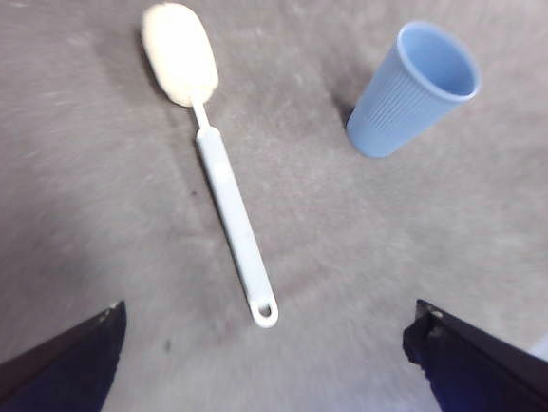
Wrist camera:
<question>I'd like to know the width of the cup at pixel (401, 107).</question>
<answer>The cup at pixel (401, 107) measures 6.8 cm across.</answer>
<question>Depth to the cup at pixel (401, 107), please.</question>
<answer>The z-distance from the camera to the cup at pixel (401, 107) is 36.2 cm.</answer>
